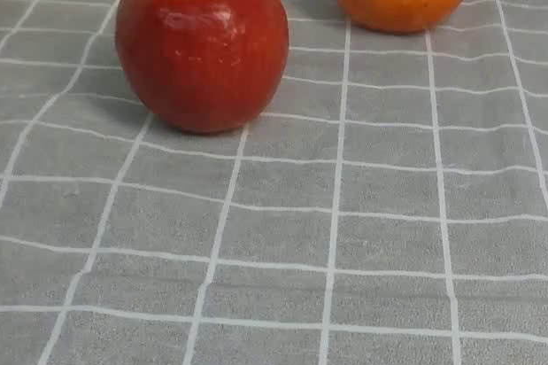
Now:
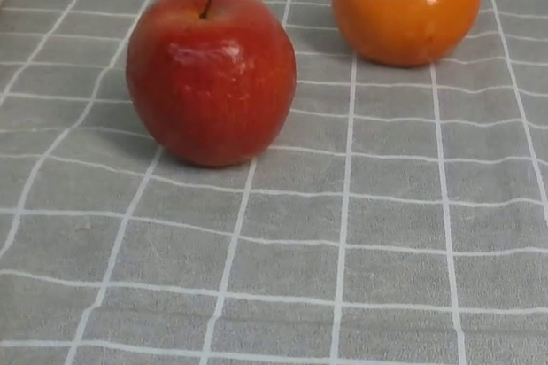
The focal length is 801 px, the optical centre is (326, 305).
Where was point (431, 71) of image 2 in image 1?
[426, 38]
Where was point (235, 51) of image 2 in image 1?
[226, 16]
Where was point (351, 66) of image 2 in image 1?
[345, 32]
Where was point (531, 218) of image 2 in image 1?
[526, 185]
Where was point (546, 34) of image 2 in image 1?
[543, 1]
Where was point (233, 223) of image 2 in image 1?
[224, 190]
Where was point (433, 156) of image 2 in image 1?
[427, 123]
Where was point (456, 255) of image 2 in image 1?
[450, 222]
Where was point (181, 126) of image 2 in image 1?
[171, 91]
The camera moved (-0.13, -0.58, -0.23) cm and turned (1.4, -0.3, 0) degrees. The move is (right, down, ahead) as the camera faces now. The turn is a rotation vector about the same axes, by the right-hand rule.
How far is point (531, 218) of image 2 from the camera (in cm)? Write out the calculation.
Same point in image 1: (526, 185)
Lens distortion: small
Corrected for the turn = (526, 185) rotated by (-1.4, 0.3, 0) degrees = (530, 205)
Parallax in y = 205 - 218 = -13 px
Pixels from centre = 205 - 305 = -100 px
Depth = (focal length * move down - pixels from centre * move ahead) / parallax = (801 * (-0.58) - (-100) * (-0.23)) / (-13) = (-464.58 - 23) / (-13) = -487.58 / (-13) = 37.5 cm
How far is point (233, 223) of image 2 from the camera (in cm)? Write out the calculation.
Same point in image 1: (224, 190)
Lens distortion: small
Corrected for the turn = (224, 190) rotated by (-1.4, 0.3, 0) degrees = (229, 210)
Parallax in y = 210 - 223 = -13 px
Pixels from centre = 210 - 305 = -95 px
Depth = (focal length * move down - pixels from centre * move ahead) / parallax = (801 * (-0.58) - (-95) * (-0.23)) / (-13) = (-464.58 - 21.85) / (-13) = -486.43 / (-13) = 37.4 cm
